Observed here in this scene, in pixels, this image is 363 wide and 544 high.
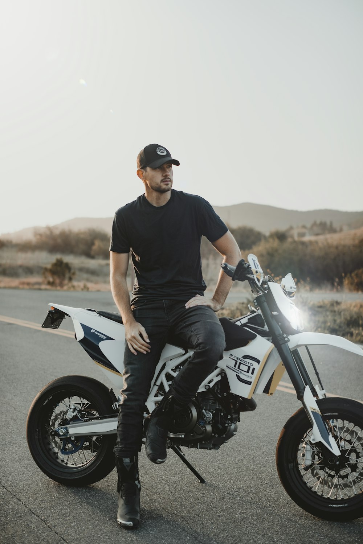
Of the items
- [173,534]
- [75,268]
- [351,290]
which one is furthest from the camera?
[75,268]

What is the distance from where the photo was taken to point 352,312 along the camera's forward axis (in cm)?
1254

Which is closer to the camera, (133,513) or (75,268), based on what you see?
(133,513)

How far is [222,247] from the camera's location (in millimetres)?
3787

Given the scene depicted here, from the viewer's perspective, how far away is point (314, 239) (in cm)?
3519

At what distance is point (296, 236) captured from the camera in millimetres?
42031

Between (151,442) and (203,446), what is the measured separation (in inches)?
13.4

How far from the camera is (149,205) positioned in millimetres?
3766

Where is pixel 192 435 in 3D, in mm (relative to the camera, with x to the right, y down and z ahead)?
(71, 1049, 3412)

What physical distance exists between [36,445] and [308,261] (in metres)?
27.1

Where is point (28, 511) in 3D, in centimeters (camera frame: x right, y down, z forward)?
(-96, 150, 335)

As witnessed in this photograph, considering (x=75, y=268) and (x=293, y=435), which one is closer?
(x=293, y=435)

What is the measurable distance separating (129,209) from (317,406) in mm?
1820

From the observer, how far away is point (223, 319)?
3.50 m

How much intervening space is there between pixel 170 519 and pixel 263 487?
782 millimetres

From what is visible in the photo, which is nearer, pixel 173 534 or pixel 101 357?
pixel 173 534

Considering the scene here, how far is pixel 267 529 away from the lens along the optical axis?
10.4 feet

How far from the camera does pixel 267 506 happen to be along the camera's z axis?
3.45 meters

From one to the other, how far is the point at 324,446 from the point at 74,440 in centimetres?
176

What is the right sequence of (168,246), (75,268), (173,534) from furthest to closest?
(75,268) > (168,246) > (173,534)

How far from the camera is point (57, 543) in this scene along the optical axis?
9.77 ft

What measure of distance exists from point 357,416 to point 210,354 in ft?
3.11

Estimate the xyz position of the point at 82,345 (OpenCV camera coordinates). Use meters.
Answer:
(-0.72, 0.53, 3.87)
